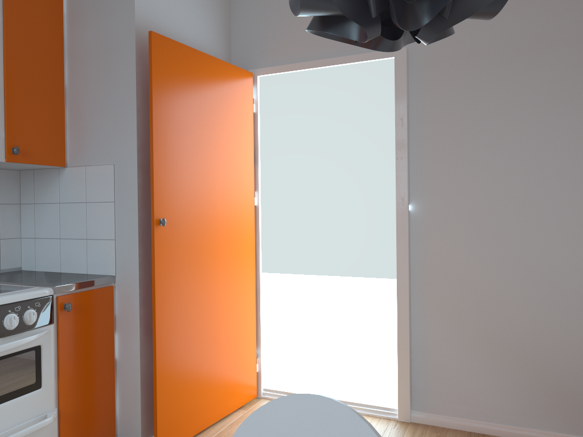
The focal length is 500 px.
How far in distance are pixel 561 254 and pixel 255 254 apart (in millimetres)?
1679

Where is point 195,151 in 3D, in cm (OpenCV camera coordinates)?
(-42, -32, 264)

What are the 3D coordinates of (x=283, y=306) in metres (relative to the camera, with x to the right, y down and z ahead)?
(0.17, 2.17, 11.65)

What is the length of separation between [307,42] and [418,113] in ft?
2.66

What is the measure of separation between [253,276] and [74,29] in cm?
169

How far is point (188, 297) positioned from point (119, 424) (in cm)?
70

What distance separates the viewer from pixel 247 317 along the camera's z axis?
3.06 metres

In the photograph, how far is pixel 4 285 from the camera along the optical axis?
221cm

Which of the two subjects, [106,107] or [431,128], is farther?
[431,128]

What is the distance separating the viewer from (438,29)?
341 mm

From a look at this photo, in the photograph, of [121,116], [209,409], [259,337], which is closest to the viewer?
[121,116]

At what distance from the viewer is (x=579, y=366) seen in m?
2.45

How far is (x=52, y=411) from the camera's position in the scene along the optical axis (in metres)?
2.15

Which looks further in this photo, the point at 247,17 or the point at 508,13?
the point at 247,17

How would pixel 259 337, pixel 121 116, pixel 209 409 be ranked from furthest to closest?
pixel 259 337
pixel 209 409
pixel 121 116

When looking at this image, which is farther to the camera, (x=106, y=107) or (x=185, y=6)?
(x=185, y=6)

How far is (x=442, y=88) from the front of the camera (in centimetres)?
270

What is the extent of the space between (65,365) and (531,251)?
228cm

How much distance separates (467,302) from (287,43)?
1827mm

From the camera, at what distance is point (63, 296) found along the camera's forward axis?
220 cm

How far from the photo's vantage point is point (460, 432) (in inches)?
104

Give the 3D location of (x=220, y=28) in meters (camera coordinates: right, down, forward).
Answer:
(-0.35, -1.15, 3.14)

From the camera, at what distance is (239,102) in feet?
9.81
